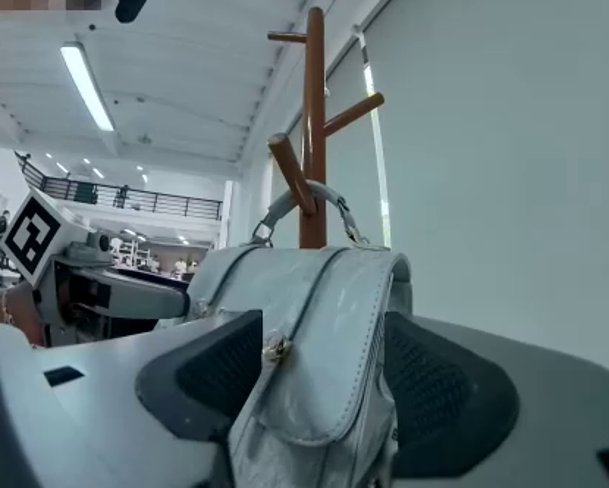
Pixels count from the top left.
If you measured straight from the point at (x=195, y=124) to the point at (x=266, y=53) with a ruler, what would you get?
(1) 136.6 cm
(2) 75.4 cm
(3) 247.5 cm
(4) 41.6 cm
1
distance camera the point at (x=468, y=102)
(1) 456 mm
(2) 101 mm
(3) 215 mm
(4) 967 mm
1
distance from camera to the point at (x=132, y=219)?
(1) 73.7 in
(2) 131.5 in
2
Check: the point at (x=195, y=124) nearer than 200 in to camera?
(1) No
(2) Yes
2
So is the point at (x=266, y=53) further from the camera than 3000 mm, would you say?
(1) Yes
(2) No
2
